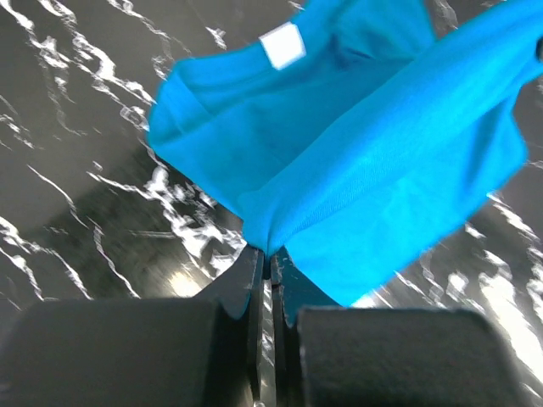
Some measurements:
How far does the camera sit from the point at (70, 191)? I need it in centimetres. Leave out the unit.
23.4
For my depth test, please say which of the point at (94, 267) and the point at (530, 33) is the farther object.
point at (94, 267)
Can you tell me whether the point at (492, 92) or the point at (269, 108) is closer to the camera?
point at (492, 92)
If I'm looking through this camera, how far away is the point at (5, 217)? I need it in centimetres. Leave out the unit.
22.8
